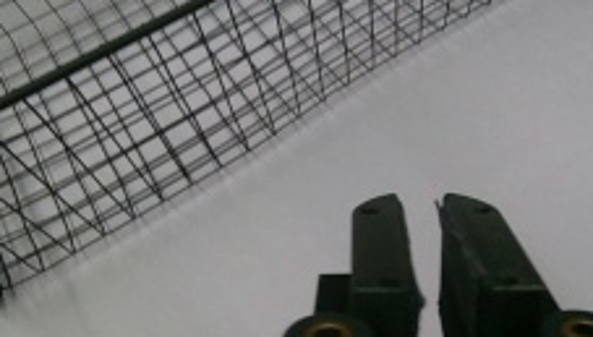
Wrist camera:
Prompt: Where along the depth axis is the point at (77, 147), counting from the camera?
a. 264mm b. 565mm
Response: a

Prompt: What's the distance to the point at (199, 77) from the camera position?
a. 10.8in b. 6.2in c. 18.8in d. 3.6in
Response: a

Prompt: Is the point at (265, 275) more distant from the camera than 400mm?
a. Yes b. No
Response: b

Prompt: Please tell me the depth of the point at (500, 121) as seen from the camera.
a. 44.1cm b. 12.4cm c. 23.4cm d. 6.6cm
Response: c

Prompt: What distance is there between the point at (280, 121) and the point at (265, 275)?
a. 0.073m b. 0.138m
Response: a

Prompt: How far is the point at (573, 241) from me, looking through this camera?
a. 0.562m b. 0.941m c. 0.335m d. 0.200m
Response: d

